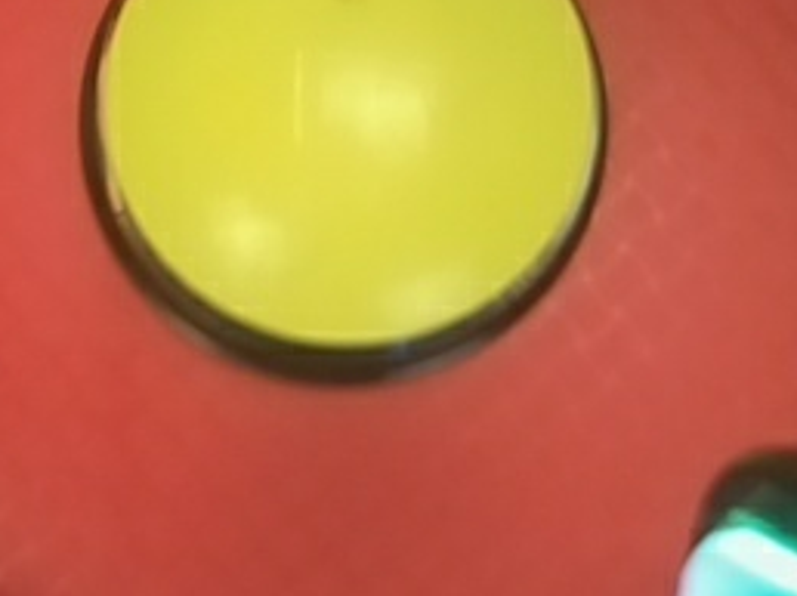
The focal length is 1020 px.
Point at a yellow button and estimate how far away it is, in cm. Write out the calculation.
Position in the image: (350, 84)
Opposite edges: (94, 111), (600, 111)
Size in the image = 600 − 94 = 506 px
Physical size ≈ 7.2 cm
Depth = focal length × physical size ÷ size in the image = 1020 × 7.2 ÷ 506 = 14.5 cm
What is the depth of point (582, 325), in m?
0.177
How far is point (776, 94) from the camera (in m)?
0.178
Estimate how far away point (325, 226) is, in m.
0.141
